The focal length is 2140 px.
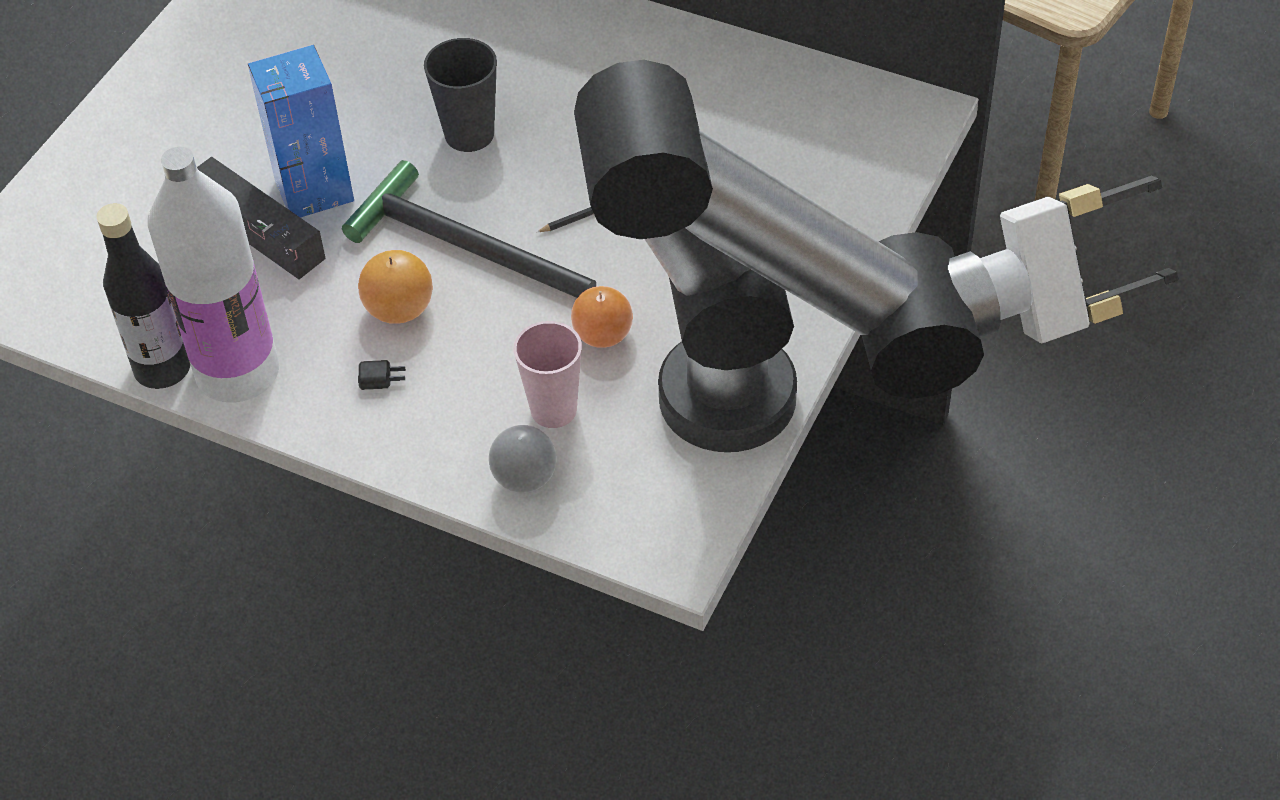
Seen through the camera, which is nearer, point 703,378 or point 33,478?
point 703,378

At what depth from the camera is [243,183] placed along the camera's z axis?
2.32m

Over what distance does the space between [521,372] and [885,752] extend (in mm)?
798

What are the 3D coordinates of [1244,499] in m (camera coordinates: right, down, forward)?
(0.797, 0.131, 2.820)

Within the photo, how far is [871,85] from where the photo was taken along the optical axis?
8.048 ft

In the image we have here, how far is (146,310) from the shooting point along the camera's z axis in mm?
2115

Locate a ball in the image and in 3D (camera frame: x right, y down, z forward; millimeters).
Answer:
(522, 458), at (-113, 56, 2064)

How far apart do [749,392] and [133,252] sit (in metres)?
0.62

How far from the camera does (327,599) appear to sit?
276.7cm

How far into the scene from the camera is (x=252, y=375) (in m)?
2.17

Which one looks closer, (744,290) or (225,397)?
(744,290)

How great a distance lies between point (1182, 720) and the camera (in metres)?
2.62

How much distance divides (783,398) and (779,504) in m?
0.72

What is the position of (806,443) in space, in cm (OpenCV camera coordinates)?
(22.6, 5.9, 289.9)

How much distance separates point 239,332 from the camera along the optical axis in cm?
211.8

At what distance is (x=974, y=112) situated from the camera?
243.9 centimetres

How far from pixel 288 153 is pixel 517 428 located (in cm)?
43.0

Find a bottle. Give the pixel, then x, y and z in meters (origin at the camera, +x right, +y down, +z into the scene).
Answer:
(212,282), at (-0.410, -0.113, 2.051)

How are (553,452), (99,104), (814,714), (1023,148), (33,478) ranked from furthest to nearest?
(1023,148)
(33,478)
(814,714)
(99,104)
(553,452)
